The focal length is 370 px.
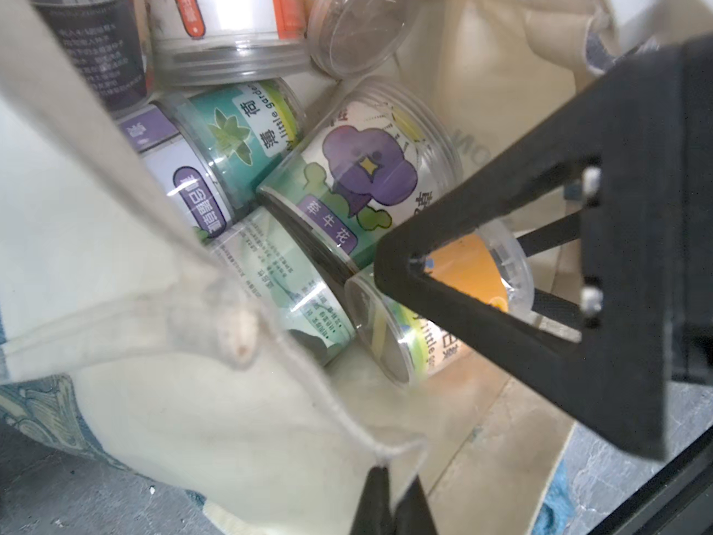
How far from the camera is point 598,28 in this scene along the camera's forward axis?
3.98 inches

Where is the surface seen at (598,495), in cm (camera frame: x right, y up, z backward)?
(17.0, -15.0, -24.1)

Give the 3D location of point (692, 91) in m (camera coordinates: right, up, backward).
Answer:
(0.058, 0.029, -0.059)

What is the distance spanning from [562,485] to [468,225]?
0.790 ft

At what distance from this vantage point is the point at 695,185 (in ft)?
0.193

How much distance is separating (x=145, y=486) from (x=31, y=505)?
0.193 ft

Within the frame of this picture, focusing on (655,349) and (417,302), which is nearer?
(655,349)

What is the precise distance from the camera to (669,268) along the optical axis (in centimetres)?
5.9

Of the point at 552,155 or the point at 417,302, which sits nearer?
the point at 552,155

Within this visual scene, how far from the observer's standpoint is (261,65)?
0.594 feet

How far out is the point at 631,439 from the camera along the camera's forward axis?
0.062m

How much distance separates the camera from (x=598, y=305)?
0.068 m

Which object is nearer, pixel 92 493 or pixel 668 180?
pixel 668 180

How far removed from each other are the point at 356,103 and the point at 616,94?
126 millimetres

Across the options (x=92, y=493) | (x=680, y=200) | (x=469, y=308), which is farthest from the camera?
(x=92, y=493)

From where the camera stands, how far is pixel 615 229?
6.5cm

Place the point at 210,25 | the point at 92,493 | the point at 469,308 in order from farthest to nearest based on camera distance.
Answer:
the point at 92,493, the point at 210,25, the point at 469,308

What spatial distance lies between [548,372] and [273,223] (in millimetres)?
125

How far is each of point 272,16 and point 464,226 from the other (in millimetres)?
142

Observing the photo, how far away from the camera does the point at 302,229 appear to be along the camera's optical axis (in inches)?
6.53

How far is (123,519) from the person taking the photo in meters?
0.224

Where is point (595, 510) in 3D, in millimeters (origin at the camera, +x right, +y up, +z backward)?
(167, -158, -240)

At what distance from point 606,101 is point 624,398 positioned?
5.2cm
